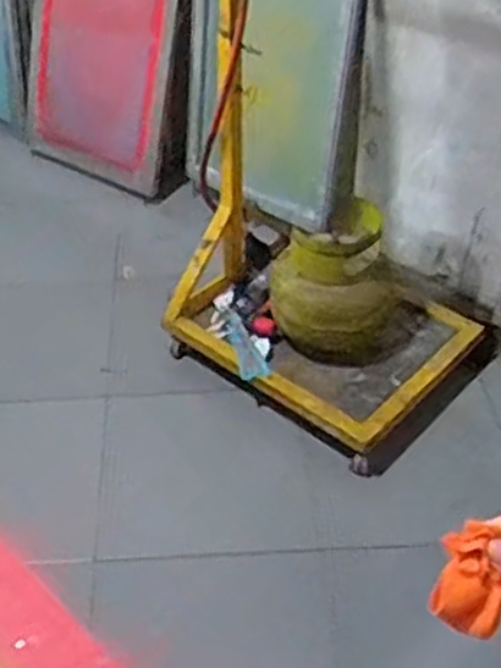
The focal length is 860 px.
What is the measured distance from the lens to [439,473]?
1725 millimetres

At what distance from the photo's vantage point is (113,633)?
4.707 ft

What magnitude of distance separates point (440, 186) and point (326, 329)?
1.463 ft

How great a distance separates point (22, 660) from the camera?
41.7 centimetres

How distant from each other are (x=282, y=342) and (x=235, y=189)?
330 millimetres

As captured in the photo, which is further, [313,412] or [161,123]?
[161,123]

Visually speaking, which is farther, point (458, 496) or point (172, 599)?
point (458, 496)

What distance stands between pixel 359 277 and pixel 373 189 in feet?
1.306

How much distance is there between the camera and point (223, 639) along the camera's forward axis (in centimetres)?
146.6

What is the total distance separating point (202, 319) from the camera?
1.900 m

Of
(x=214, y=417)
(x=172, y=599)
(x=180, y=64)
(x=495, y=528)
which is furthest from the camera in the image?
(x=180, y=64)

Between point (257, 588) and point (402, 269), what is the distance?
2.970 ft

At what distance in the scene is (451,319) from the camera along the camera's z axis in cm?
176.8

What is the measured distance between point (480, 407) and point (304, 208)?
0.701m

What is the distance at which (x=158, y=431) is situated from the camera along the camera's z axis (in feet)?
6.023

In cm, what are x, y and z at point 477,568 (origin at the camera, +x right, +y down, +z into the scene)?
(10.5, 10.8, 41.6)

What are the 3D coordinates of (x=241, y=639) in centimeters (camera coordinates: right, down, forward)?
(-1.7, 50.8, 147.1)

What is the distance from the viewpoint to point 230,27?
1.581 m

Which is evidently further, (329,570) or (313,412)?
(313,412)

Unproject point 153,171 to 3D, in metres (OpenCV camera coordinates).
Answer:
(-0.273, -0.458, 2.378)

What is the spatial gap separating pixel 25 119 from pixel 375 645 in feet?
5.991

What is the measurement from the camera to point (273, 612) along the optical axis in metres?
1.485

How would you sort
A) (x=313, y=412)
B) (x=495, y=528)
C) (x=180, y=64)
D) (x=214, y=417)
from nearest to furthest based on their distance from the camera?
(x=495, y=528) < (x=313, y=412) < (x=214, y=417) < (x=180, y=64)
